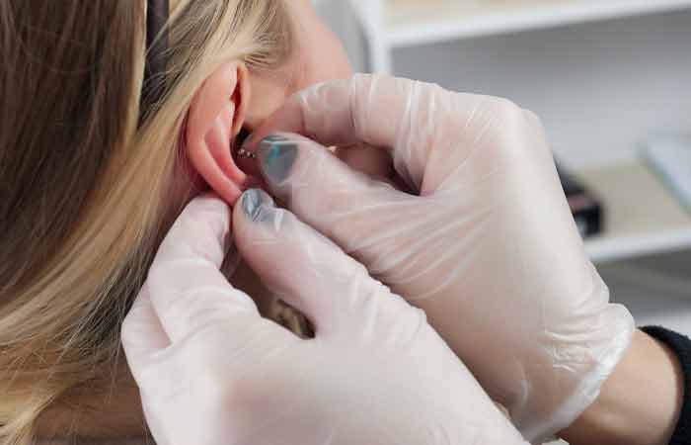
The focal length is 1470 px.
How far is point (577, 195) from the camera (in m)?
0.82
